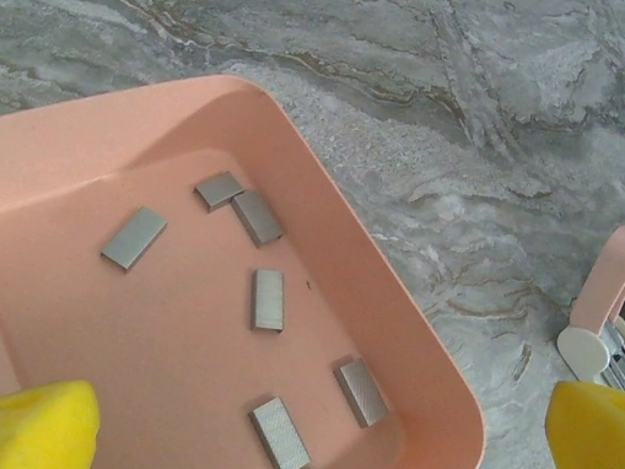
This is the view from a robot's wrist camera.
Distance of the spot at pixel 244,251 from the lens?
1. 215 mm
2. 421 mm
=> 1.
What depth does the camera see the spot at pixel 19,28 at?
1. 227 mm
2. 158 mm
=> 1.
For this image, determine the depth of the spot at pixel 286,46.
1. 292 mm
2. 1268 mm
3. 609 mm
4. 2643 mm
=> 1.
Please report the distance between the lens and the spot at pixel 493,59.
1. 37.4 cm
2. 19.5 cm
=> 1.
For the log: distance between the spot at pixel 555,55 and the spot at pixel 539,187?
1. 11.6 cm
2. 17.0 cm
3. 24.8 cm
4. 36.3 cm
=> 2.
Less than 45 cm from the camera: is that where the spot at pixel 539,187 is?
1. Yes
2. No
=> 1.
